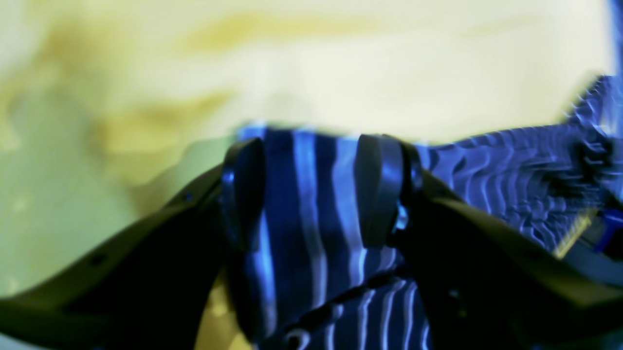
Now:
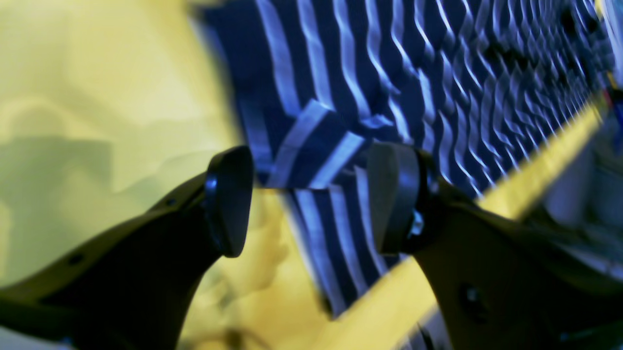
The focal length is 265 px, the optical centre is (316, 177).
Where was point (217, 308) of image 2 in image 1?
out of view
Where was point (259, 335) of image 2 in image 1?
out of view
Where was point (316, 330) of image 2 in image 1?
out of view
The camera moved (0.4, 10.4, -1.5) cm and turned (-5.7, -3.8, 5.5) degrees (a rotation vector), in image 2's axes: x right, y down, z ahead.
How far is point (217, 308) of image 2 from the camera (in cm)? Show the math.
Same point in image 1: out of view, so can't triangulate
Estimated depth: about 16.5 cm
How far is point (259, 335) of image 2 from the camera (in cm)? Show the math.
Same point in image 1: out of view, so can't triangulate
Estimated depth: about 18.5 cm
